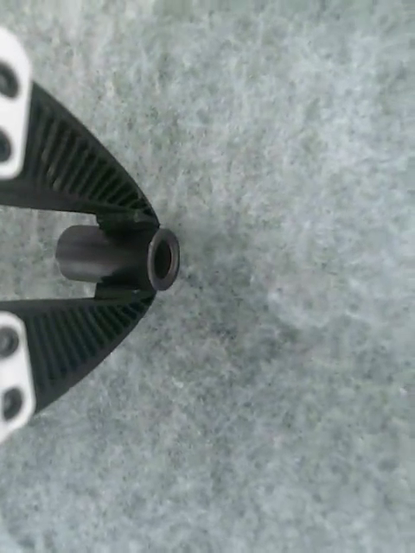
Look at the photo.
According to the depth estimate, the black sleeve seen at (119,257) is 113 millimeters from the camera.
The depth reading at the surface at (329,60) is 124 millimeters.
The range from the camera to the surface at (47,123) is 81 millimeters.
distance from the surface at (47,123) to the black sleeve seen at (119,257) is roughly 42 millimeters
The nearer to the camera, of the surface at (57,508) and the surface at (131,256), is the surface at (131,256).
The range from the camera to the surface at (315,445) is 128 millimeters.
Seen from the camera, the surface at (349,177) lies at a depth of 124 millimeters.
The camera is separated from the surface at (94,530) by 140 millimeters.
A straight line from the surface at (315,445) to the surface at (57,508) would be 96 millimeters long.
